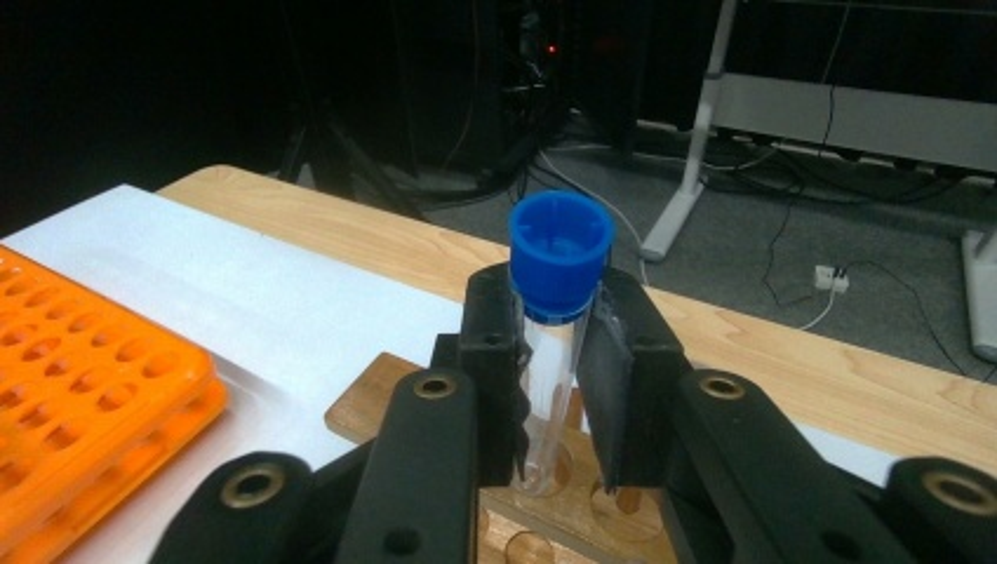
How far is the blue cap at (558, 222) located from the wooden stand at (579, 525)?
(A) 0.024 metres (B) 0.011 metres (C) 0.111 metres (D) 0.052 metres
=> C
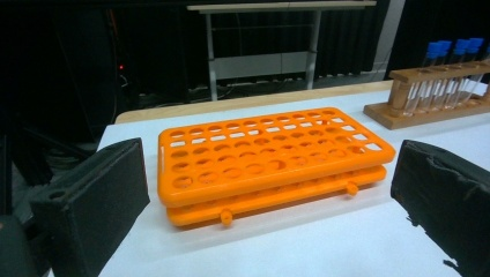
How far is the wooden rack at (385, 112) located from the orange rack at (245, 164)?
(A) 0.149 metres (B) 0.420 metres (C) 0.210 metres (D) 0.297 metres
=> D
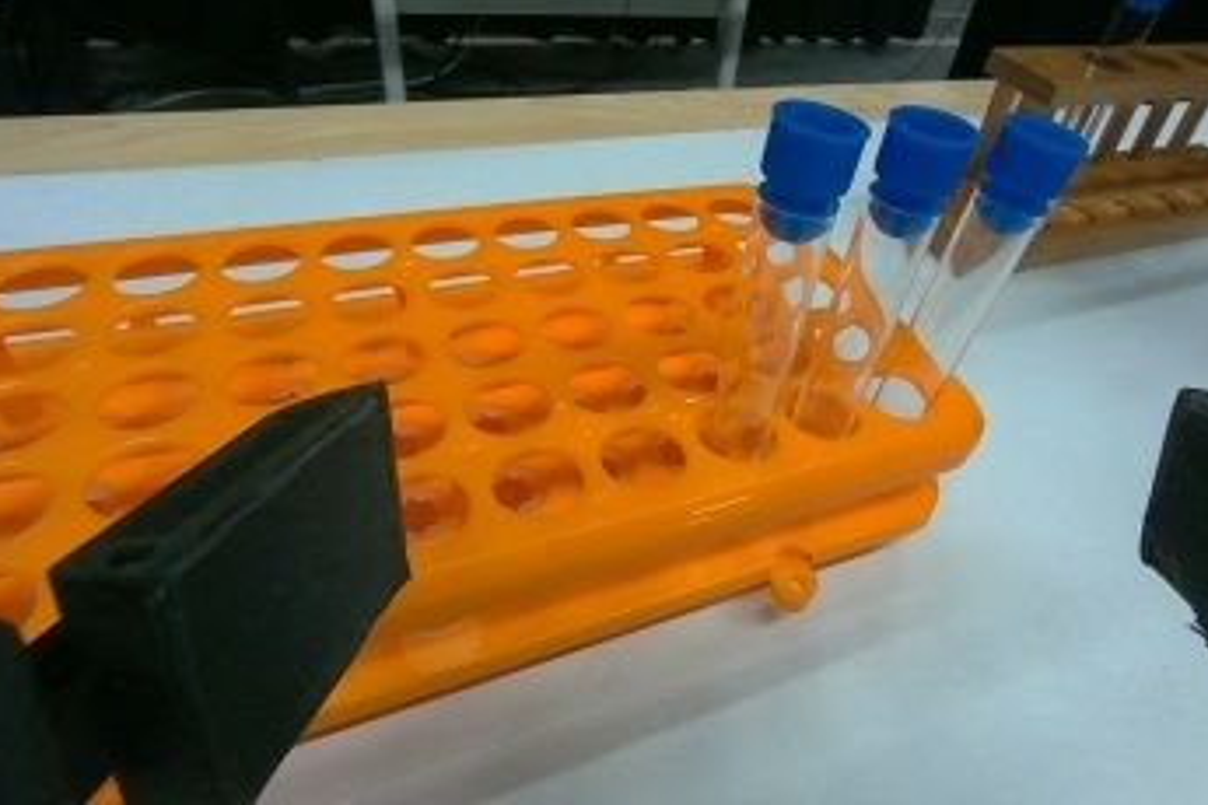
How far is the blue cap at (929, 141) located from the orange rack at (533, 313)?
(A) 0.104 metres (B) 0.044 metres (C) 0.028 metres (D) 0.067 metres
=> A
